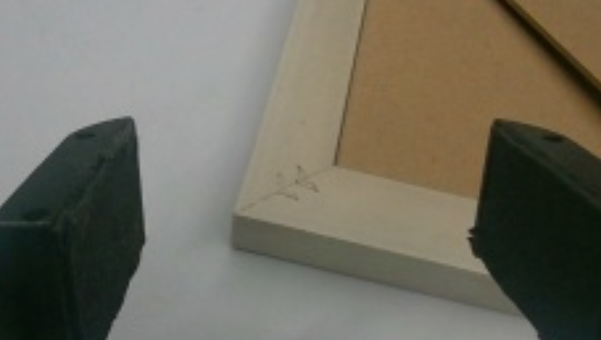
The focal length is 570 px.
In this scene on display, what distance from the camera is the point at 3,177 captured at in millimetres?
167

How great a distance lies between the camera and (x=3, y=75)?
7.45 inches

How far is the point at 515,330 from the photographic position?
0.531ft

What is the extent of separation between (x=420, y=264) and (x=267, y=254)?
4.3 centimetres

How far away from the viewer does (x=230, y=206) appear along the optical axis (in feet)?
0.56

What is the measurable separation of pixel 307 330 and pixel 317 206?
0.04m

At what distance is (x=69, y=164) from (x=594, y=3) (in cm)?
22.5

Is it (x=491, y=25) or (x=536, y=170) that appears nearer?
(x=536, y=170)

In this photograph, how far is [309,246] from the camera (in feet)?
0.53

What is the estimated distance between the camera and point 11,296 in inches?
2.77

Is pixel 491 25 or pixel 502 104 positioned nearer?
pixel 502 104

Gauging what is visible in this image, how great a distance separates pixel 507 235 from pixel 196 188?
10.2 cm

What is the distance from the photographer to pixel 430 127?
7.84 inches

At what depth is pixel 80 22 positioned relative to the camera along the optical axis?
8.16 inches

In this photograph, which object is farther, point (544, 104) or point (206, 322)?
point (544, 104)

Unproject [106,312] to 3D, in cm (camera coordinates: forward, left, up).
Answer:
(8.3, 2.9, -2.1)

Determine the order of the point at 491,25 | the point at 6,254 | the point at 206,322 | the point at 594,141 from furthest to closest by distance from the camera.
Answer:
1. the point at 491,25
2. the point at 594,141
3. the point at 206,322
4. the point at 6,254

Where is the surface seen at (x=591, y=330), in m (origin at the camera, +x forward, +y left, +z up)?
(0.078, -0.039, -0.022)

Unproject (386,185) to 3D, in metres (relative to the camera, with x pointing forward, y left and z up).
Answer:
(0.176, -0.026, -0.005)

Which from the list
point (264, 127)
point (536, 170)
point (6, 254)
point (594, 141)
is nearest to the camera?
point (6, 254)

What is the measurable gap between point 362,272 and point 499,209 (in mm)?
71

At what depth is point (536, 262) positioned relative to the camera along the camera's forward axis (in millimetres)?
89
